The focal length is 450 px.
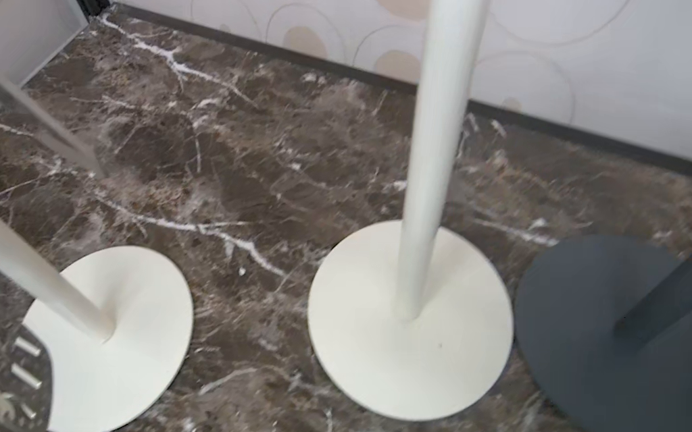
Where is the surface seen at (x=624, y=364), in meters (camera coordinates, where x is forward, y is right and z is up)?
(0.306, 0.171, -0.088)

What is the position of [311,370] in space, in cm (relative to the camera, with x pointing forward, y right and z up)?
(30.8, -2.6, -10.0)

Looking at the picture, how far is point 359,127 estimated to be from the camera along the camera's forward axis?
42.9 cm

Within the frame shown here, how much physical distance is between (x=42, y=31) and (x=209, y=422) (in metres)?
0.543

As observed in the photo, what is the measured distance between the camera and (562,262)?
34.6cm

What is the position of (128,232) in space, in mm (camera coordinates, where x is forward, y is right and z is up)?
(372, -190, -13)

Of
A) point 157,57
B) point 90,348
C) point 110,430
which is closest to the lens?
point 110,430

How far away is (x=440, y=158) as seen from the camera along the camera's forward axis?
197mm

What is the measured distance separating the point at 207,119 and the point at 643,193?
377 millimetres

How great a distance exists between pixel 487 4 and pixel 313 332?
22.8cm

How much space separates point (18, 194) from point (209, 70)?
22.4 cm

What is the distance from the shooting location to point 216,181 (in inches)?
15.74

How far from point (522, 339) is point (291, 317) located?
15.6cm

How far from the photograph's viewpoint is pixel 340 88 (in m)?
0.458

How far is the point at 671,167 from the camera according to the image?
39.7 centimetres

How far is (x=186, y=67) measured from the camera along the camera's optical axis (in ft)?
1.594

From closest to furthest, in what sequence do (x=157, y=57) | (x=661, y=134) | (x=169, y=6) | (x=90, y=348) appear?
(x=90, y=348) < (x=661, y=134) < (x=157, y=57) < (x=169, y=6)

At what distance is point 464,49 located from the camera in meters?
0.159

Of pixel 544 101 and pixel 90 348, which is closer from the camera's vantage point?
pixel 90 348

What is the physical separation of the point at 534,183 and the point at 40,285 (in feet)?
1.196

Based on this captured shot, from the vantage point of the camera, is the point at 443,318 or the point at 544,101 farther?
the point at 544,101

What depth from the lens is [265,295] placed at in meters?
0.339
